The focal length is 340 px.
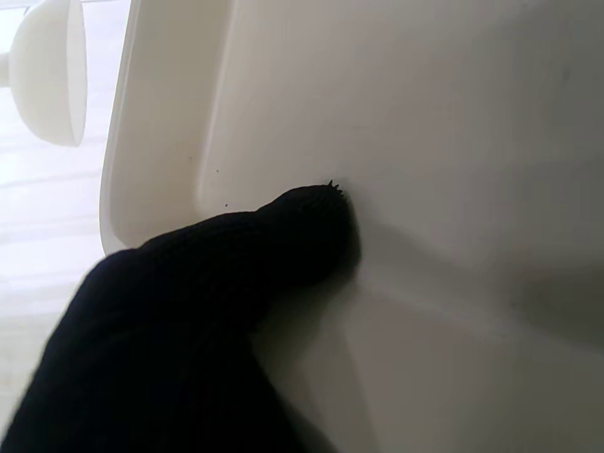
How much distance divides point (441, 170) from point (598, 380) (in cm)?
5.6

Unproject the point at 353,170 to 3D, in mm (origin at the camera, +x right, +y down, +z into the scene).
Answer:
(16, -18, 110)

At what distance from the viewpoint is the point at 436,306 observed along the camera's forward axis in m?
0.091

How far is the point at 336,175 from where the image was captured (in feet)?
0.373

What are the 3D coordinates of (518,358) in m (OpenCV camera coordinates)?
(0.047, 0.029, 0.077)

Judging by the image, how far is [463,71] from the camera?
0.302 ft

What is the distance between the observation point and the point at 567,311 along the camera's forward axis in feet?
0.249

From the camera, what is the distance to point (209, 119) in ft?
0.534

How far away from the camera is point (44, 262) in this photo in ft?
0.878

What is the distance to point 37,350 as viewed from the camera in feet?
0.872

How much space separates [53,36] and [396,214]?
1.109 feet

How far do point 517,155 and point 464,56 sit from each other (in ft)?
0.098

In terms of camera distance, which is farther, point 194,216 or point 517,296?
point 194,216

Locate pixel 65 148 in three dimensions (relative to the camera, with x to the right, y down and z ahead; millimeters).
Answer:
(-195, -65, 272)

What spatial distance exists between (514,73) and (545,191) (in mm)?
29

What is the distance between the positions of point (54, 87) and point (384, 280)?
0.319 meters

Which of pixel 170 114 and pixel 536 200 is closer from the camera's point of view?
pixel 536 200

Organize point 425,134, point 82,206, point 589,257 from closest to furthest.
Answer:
point 589,257 < point 425,134 < point 82,206

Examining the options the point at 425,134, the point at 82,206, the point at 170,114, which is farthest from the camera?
the point at 82,206

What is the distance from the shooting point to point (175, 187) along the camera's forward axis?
6.52 inches

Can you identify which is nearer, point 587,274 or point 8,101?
point 587,274

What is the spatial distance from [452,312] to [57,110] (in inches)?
12.84

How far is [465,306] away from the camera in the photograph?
0.088 meters
